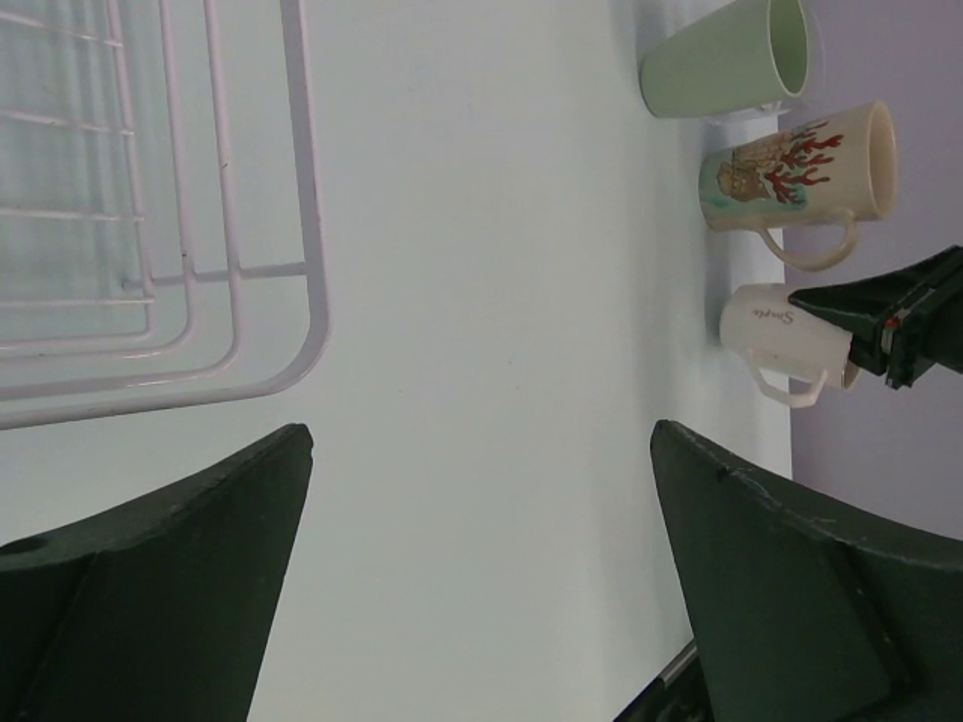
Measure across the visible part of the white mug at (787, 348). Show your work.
True size ≈ 11.6 cm
Opposite edges: (729, 302), (836, 387)
Size in the image = √((836 − 729)² + (387 − 302)²) = 137 px
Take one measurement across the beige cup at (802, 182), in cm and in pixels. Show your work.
True size ≈ 12.1 cm
Opposite edges: (786, 132), (829, 266)
Size in the image = √((829 − 786)² + (266 − 132)²) = 141 px
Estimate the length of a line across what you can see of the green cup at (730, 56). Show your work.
True size ≈ 12.2 cm
Opposite edges: (640, 73), (807, 43)
Size in the image = √((807 − 640)² + (73 − 43)²) = 170 px
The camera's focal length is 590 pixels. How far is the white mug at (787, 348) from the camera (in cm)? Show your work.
Depth = focal length × true size / size in the image = 590 × 11.6 / 137 = 50.0 cm
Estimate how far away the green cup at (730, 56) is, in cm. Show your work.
Depth = focal length × true size / size in the image = 590 × 12.2 / 170 = 42.3 cm
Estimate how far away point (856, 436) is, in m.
0.714
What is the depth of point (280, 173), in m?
0.258
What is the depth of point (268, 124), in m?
0.253
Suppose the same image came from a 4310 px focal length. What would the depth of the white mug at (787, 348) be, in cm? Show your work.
Depth = focal length × true size / size in the image = 4310 × 11.6 / 137 = 364.9 cm
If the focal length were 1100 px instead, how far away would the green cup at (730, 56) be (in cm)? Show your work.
Depth = focal length × true size / size in the image = 1100 × 12.2 / 170 = 78.9 cm
